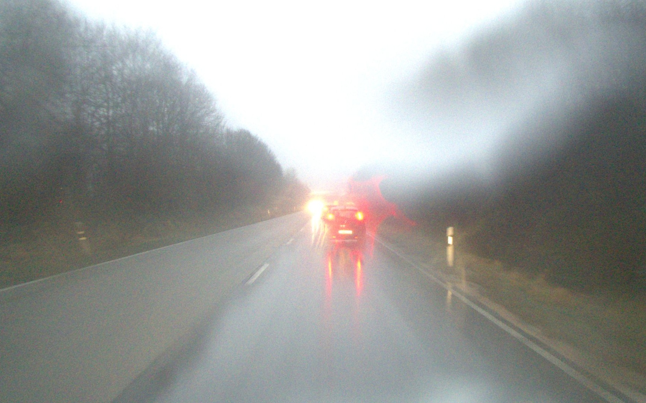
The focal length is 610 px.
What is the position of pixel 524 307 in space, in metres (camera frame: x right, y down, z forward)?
(3.13, 1.57, 9.35)

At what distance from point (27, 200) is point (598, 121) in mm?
19061

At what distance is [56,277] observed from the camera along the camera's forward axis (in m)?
12.0

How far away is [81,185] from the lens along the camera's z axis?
2440cm

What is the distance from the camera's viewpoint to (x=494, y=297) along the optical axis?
10418 millimetres

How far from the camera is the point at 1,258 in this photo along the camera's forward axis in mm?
15622

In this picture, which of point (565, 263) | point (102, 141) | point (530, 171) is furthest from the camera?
point (102, 141)

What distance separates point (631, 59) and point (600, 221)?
17.9ft

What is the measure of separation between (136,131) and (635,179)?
27.1 m

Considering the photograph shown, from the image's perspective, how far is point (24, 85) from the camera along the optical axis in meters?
20.1

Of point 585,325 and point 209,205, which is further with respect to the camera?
point 209,205

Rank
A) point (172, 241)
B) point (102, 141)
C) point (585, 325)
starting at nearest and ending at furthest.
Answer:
1. point (585, 325)
2. point (172, 241)
3. point (102, 141)

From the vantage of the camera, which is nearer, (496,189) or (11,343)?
(11,343)

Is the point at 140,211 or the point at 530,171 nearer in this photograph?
the point at 530,171

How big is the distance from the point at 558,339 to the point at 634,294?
802 centimetres

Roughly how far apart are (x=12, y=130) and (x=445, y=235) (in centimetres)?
1373

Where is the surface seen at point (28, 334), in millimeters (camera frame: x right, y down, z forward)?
(-3339, 1435, 6923)

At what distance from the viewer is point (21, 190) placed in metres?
19.7

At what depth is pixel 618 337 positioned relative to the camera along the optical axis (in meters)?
6.78

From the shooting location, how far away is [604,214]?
15.4 meters

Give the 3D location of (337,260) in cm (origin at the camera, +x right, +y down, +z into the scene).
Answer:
(54, 214, 2289)

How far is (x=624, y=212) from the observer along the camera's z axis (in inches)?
599

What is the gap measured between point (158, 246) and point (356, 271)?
731 centimetres
